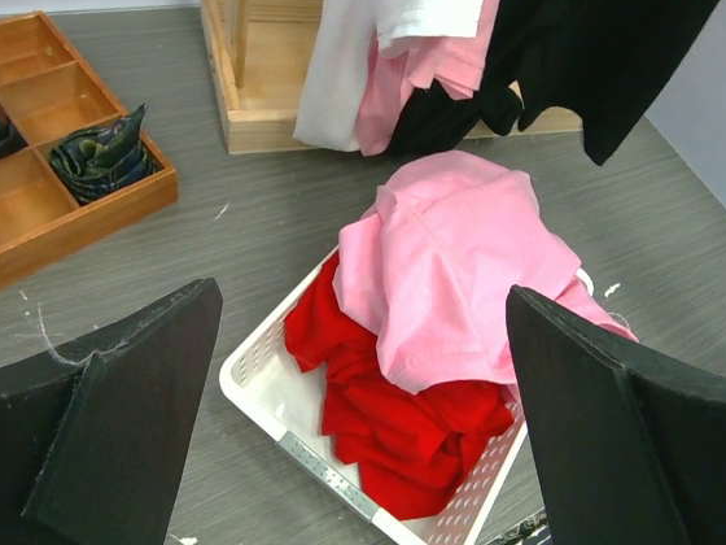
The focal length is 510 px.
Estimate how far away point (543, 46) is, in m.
0.426
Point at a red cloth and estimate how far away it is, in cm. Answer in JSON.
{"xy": [416, 447], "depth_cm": 38.4}
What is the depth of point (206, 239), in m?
0.500
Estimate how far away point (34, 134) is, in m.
0.509
